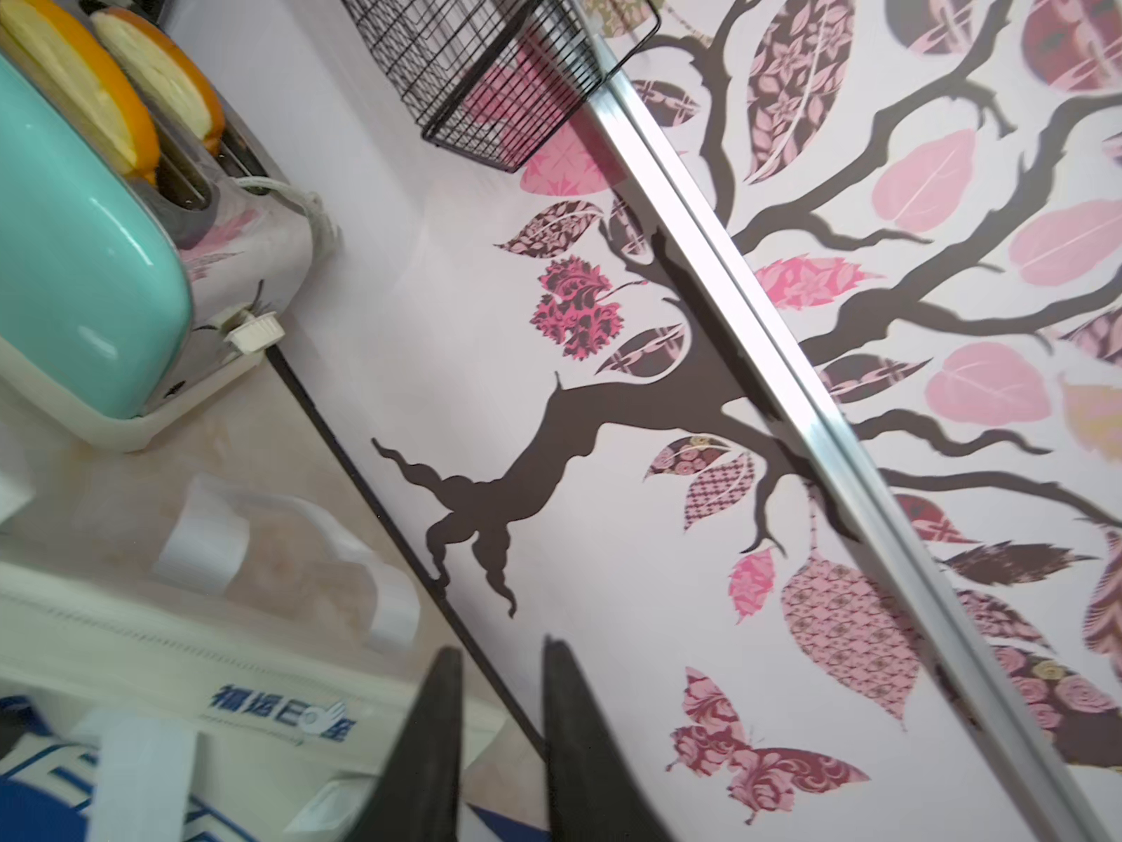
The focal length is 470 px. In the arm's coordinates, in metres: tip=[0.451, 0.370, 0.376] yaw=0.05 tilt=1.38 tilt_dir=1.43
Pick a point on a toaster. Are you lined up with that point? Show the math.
Toaster: at (113, 288)
Going straight down, the gripper lands at: (191, 801)
Gap right in the image ≈ -0.141 m
Gap up in the image ≈ 0.218 m
Image right, in the arm's axes = (cos(yaw), sin(yaw)) = (cos(0.05), sin(0.05)) = (0.999, 0.050)
Image up, in the arm's axes = (-sin(yaw), cos(yaw)) = (-0.050, 0.999)
Move = gap right × image right + gap up × image up = -0.141 × (0.999, 0.050) + 0.218 × (-0.050, 0.999) = (-0.152, 0.211) m
New position = tip + move = (0.451, 0.370) + (-0.152, 0.211) = (0.299, 0.581) m
Length of the move = √((-0.152)² + 0.211²) = 0.260 m
Lined up (within 0.02 m)? 0.260 ≥ 0.02, so no
